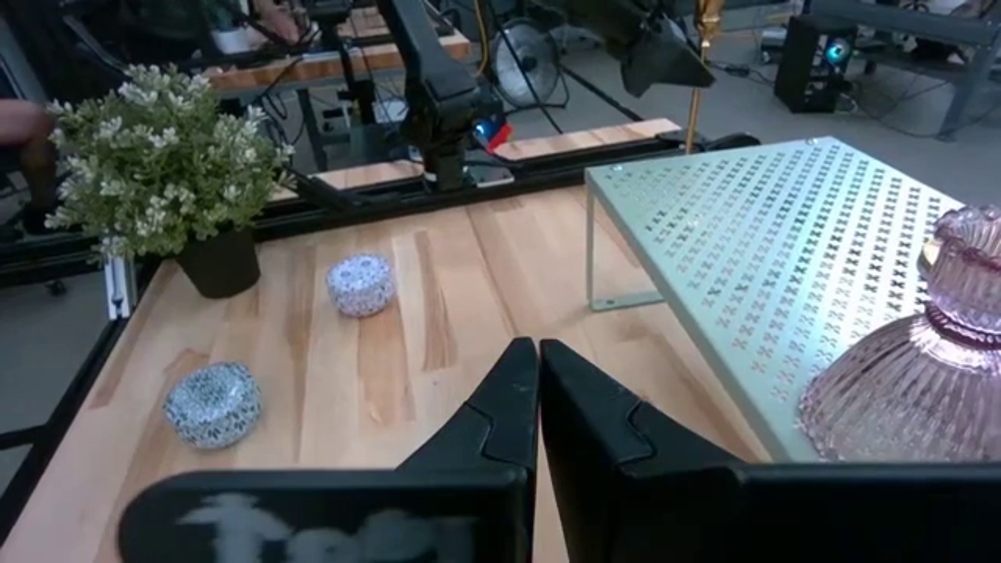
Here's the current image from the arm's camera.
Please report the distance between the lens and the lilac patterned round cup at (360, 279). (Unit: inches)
18.9 inches
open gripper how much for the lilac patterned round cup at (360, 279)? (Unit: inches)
2.3 inches
